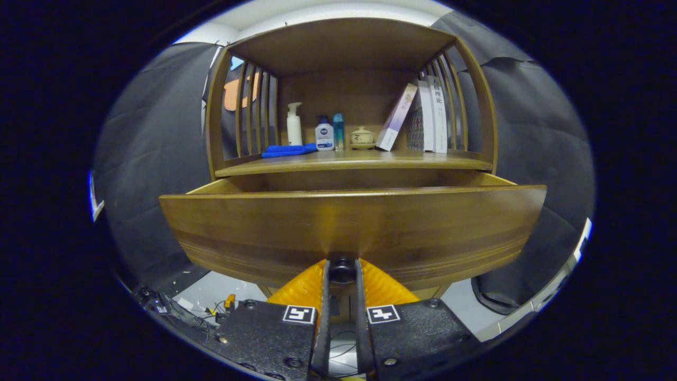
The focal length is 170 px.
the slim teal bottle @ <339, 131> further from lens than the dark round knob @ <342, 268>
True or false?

True.

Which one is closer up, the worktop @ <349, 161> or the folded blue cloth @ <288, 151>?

The worktop.

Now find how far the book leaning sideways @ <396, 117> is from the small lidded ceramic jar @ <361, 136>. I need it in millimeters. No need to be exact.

129 mm.

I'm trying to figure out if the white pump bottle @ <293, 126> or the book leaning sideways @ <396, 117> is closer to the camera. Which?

The book leaning sideways.

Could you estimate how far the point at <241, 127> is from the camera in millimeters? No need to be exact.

336 mm.

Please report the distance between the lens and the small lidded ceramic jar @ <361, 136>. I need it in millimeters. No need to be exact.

471 mm.

